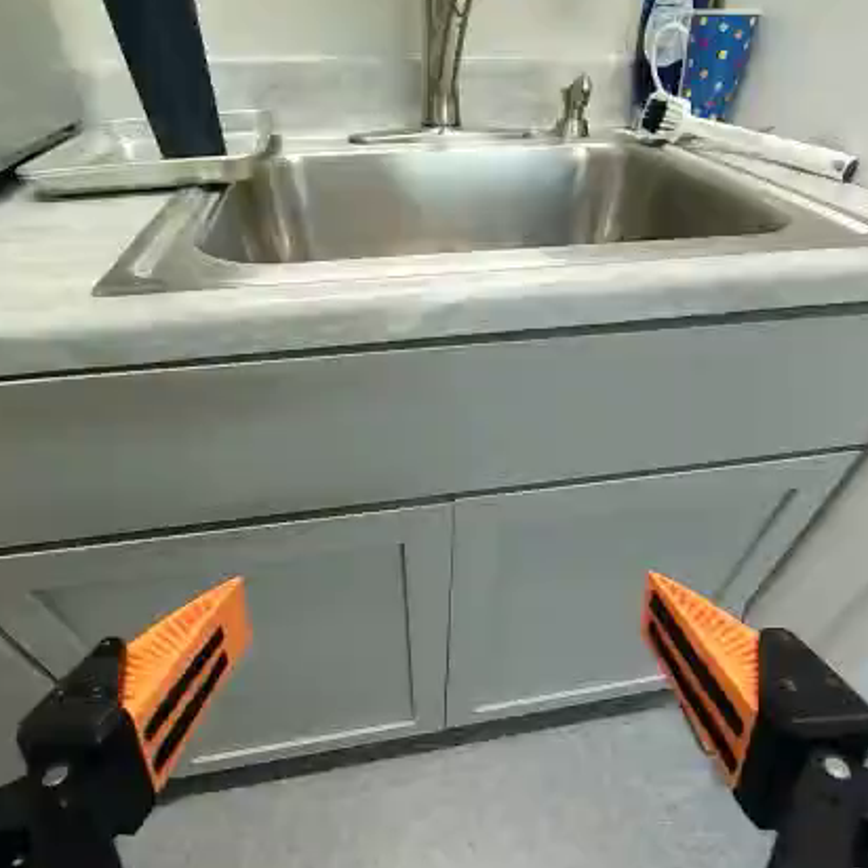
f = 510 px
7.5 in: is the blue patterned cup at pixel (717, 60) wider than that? no
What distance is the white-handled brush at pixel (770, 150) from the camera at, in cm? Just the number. 61.3
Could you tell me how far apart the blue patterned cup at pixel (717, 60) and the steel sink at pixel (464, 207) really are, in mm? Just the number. 374
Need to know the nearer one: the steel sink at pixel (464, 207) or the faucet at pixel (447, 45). faucet
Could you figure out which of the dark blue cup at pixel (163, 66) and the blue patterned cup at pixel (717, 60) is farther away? blue patterned cup
